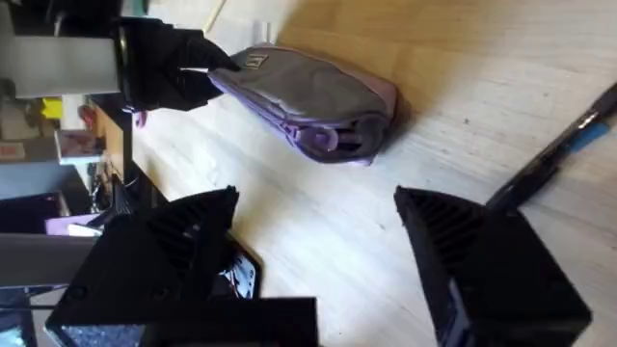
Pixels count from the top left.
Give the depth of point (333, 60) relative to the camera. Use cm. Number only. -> 36.9
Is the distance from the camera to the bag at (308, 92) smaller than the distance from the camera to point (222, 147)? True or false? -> true
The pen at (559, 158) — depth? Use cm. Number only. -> 22.2
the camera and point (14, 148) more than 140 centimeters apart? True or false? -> true
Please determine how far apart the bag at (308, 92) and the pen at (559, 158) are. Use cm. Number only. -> 18.6
